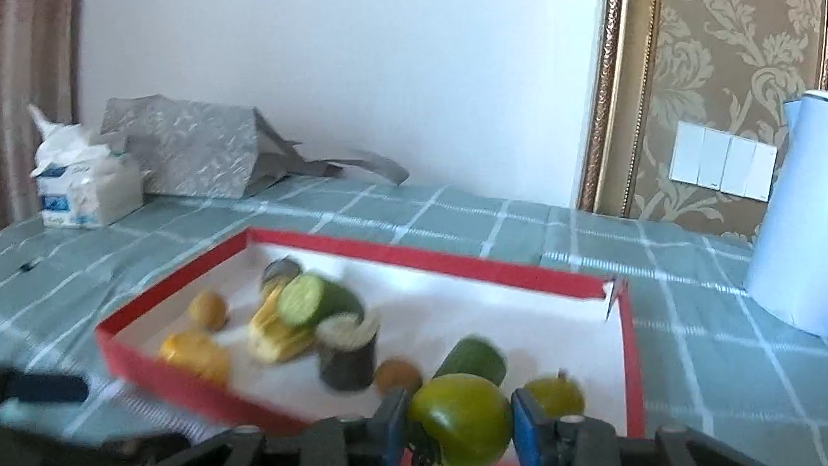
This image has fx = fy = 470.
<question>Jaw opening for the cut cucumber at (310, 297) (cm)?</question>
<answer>approx. 2.7 cm</answer>
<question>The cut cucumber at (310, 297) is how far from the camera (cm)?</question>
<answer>approx. 25.8 cm</answer>
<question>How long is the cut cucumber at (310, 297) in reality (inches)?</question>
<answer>approx. 1.8 in</answer>
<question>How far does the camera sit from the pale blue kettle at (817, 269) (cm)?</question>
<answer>approx. 35.8 cm</answer>
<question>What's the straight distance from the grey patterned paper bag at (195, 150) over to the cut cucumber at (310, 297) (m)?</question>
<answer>approx. 0.415 m</answer>
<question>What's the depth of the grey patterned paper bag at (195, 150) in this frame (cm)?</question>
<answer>approx. 52.6 cm</answer>
